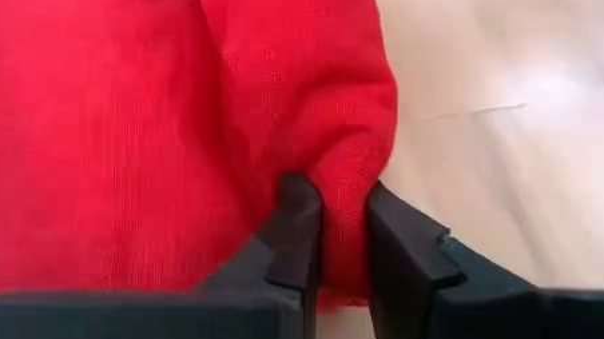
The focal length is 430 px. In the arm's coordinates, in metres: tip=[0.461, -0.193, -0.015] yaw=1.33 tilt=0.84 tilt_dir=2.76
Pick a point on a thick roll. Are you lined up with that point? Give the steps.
Thick roll: pixel (313, 78)
Spot straight below the gripper: (336, 210)
Offset right in the image ≈ -0.010 m
Offset up in the image ≈ 0.023 m
Image right, in the arm's axes = (cos(yaw), sin(yaw)) = (cos(1.33), sin(1.33)) = (0.238, 0.971)
Image up, in the arm's axes = (-sin(yaw), cos(yaw)) = (-0.971, 0.238)
Move = offset right × image right + offset up × image up = -0.010 × (0.238, 0.971) + 0.023 × (-0.971, 0.238) = (-0.025, -0.004) m
Goal = tip + move = (0.461, -0.193) + (-0.025, -0.004) = (0.436, -0.197) m
Length of the move = √((-0.025)² + (-0.004)²) = 0.025 m
Lined up (within 0.02 m)? 0.025 ≥ 0.02, so no
